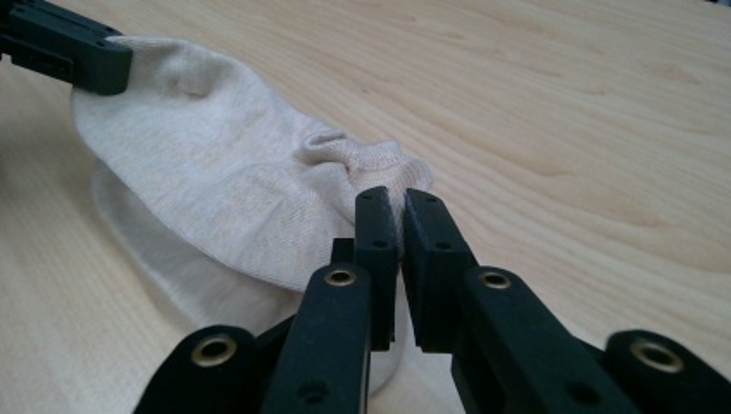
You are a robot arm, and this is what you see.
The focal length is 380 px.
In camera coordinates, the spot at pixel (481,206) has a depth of 190 mm.
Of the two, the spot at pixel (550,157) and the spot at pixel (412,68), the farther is the spot at pixel (412,68).
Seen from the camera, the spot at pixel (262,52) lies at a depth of 288 mm.
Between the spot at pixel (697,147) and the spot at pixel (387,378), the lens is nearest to the spot at pixel (387,378).
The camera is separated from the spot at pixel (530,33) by 316 mm.
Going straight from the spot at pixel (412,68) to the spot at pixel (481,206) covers 135 mm.
